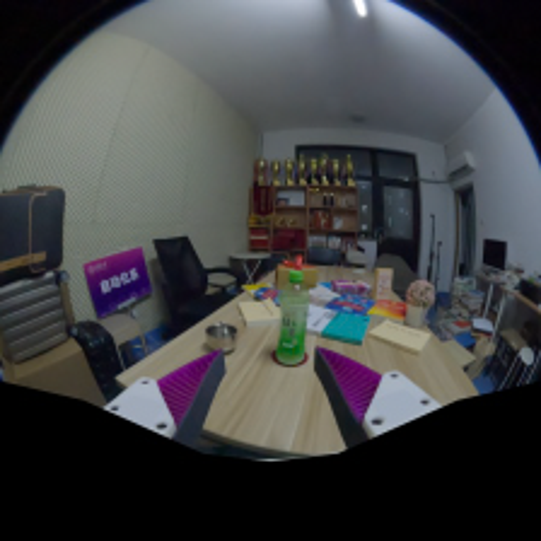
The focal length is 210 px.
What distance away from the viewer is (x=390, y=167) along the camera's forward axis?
302.7 centimetres

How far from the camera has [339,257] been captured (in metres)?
2.510

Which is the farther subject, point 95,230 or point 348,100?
point 348,100

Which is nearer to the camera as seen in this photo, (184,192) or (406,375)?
(406,375)

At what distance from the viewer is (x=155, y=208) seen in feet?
5.381

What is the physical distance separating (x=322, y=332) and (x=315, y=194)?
3101 millimetres

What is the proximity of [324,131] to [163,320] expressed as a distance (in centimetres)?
388.0

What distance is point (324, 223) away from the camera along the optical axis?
326.2 cm

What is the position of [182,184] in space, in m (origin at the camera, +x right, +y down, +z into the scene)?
(-0.920, -0.869, 1.908)

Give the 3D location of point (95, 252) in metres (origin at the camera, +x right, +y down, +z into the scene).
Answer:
(-1.256, -0.121, 1.093)

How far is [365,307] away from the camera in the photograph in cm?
76.3

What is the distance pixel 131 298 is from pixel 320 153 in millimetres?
3595

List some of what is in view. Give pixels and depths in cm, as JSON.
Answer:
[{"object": "light wooden desk", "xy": [271, 406], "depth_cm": 31.9}, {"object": "small metal cup", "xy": [223, 339], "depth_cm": 46.6}, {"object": "black office chair", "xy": [184, 274], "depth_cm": 165.2}, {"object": "pale cap", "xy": [295, 276], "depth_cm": 43.5}]

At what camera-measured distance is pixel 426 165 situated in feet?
8.985

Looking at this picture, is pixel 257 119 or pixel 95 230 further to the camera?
pixel 257 119

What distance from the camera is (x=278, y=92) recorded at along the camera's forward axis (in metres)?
2.049

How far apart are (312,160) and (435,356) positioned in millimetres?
3434

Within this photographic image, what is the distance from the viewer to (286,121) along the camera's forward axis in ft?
9.772
